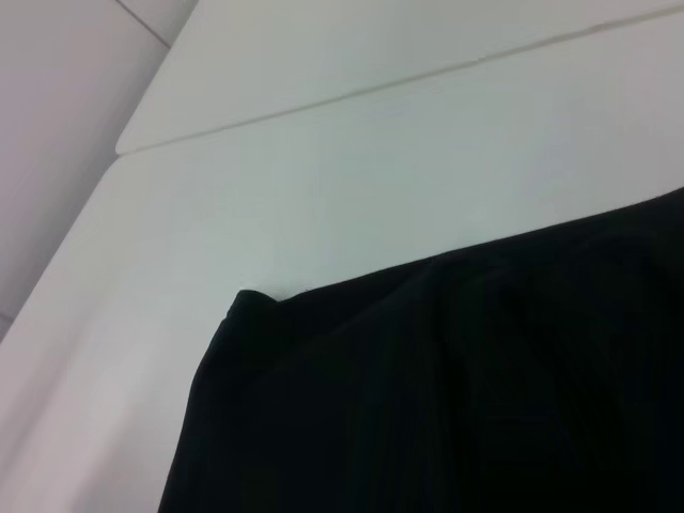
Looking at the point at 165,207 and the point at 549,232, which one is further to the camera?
the point at 165,207

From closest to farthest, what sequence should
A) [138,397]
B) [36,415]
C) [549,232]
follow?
1. [549,232]
2. [138,397]
3. [36,415]

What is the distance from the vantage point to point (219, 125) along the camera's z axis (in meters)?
0.599

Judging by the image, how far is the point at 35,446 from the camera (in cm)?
50.3

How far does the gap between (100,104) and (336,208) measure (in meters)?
0.505

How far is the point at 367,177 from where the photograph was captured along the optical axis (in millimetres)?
408

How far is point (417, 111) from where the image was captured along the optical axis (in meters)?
0.412

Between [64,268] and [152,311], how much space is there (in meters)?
0.222

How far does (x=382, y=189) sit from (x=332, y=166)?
6.2 centimetres

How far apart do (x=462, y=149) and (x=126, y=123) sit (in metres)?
0.576

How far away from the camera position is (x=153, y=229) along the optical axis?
57.6 cm

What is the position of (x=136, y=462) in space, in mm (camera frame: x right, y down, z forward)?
(-132, 127, 407)

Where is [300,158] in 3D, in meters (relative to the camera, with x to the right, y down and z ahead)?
(-0.035, -0.074, 0.474)

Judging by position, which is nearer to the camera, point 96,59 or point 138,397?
point 138,397

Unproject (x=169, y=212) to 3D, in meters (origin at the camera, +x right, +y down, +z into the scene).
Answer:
(-0.157, -0.041, 0.571)

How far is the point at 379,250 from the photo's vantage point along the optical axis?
364mm

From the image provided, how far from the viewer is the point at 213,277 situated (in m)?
0.465

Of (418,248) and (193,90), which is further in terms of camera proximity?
(193,90)

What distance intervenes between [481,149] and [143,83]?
0.600m

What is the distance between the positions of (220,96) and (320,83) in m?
0.160

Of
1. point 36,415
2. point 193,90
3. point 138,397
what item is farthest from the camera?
point 193,90

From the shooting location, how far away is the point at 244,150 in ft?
1.778

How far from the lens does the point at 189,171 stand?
23.23 inches
